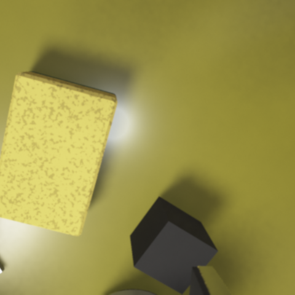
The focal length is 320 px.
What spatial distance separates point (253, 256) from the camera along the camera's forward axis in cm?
25.7

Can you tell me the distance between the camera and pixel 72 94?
179mm

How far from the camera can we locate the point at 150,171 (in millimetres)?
229

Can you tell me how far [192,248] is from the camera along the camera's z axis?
0.672 ft

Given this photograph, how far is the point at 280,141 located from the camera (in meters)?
0.235

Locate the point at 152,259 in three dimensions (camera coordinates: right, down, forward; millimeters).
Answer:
(3, 70, 204)

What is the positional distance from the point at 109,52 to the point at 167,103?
51mm

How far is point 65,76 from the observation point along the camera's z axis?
20.5 cm

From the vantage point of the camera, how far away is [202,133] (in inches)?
8.91

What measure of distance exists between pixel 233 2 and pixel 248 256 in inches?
7.13

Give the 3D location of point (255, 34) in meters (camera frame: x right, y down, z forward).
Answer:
(0.068, -0.072, 0.214)

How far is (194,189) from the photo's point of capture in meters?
0.237

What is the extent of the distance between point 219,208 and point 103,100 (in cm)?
12.1

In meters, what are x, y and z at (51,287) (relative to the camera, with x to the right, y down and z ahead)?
(-0.075, 0.110, 0.244)

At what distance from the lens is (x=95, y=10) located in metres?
0.198

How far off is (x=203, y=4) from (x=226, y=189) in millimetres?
126
